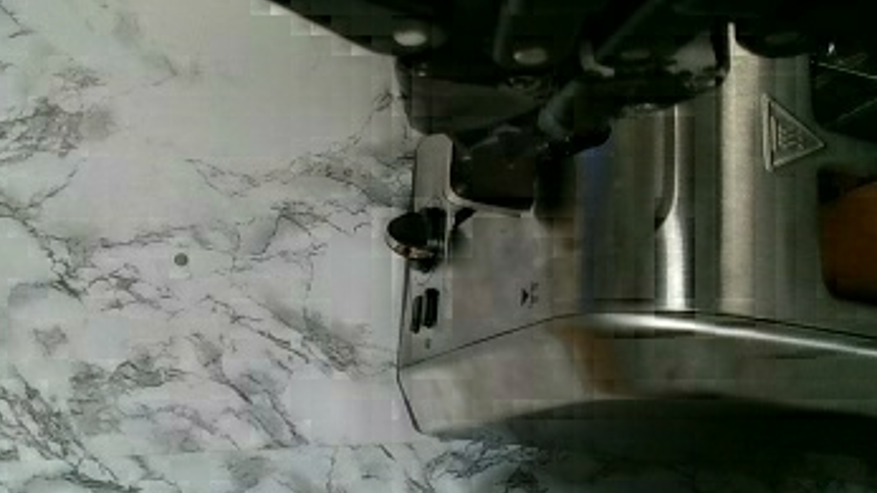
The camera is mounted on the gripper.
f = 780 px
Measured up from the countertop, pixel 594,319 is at 164 millimetres.
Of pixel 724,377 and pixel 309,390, pixel 309,390 is lower.
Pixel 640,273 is 174 millimetres above the countertop.
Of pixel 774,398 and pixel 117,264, pixel 774,398 is higher.
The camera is 354 millimetres above the countertop.
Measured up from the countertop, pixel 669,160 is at 180 millimetres.
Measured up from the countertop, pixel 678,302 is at 179 millimetres.
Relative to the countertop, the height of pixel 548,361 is 143 millimetres.
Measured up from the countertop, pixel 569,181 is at 160 millimetres.
